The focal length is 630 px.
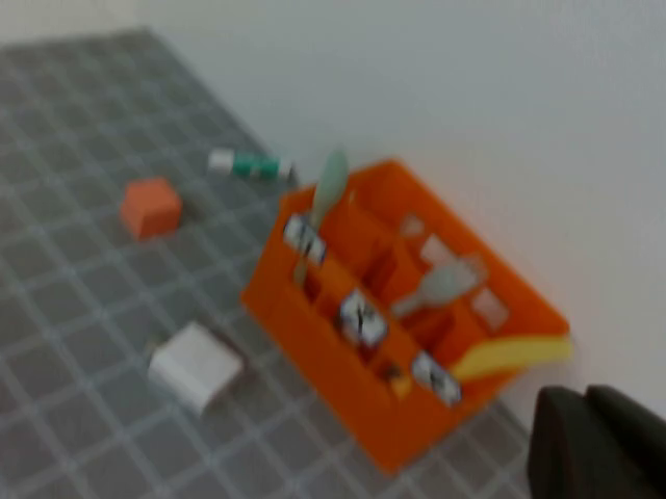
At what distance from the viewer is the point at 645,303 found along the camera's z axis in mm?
470

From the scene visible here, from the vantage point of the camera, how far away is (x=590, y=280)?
49.3cm

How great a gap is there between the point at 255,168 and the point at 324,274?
0.705ft

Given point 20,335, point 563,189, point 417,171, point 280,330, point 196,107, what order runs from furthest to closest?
1. point 196,107
2. point 417,171
3. point 280,330
4. point 563,189
5. point 20,335

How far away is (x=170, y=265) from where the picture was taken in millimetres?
527

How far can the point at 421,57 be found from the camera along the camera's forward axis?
1.700ft

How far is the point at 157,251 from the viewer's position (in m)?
0.531

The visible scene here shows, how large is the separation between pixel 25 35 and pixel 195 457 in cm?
46.4

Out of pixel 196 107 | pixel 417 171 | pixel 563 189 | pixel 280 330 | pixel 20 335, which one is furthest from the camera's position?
pixel 196 107

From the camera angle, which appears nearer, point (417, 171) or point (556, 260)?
point (556, 260)

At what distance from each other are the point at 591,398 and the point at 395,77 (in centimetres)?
47.4

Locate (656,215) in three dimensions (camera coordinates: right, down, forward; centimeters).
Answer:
(22.4, -3.3, 43.8)

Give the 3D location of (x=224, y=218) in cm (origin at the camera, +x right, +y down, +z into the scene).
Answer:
(-9.8, -4.1, 58.1)

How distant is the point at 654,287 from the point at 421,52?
0.254 meters

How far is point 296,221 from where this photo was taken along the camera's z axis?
0.462 meters

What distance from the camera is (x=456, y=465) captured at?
0.512 m

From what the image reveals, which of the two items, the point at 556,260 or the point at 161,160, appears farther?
the point at 161,160

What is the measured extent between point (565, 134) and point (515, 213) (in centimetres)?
7.9

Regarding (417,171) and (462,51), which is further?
(417,171)

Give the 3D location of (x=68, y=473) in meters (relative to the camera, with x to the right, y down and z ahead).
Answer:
(-0.165, 0.133, 0.401)

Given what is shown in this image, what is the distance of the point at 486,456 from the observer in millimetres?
527

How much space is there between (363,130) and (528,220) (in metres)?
0.179

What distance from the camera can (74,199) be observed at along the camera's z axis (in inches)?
21.03
